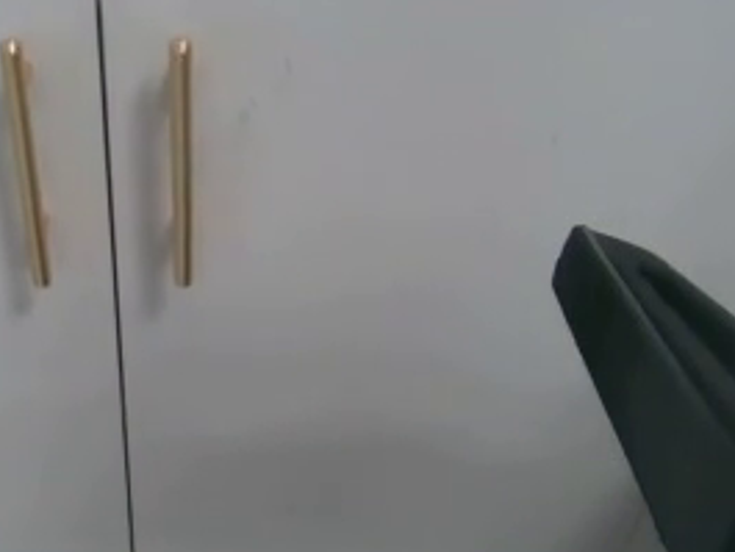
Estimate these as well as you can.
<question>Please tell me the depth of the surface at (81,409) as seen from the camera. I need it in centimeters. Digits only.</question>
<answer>52.5</answer>
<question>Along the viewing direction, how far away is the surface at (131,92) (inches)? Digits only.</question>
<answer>15.7</answer>
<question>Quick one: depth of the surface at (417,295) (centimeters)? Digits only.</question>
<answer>51.9</answer>
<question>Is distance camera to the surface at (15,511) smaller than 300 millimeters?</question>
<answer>Nope</answer>
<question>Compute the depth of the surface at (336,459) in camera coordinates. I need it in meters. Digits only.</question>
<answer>0.603</answer>
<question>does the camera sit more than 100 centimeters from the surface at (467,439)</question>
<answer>Nope</answer>
